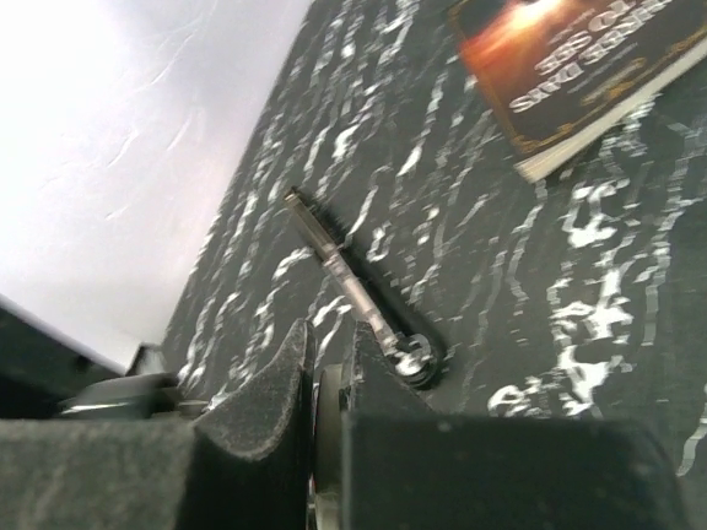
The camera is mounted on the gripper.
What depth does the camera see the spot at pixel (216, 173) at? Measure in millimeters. 803 millimeters.
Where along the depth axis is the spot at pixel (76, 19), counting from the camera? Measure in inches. 26.1 inches.
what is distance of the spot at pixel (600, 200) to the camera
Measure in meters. 0.313 meters.
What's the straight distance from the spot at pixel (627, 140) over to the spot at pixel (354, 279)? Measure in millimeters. 216 millimeters.
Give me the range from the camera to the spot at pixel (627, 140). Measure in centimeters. 31.2 centimeters.
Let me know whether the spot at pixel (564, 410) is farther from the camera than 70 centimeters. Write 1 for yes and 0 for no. 0
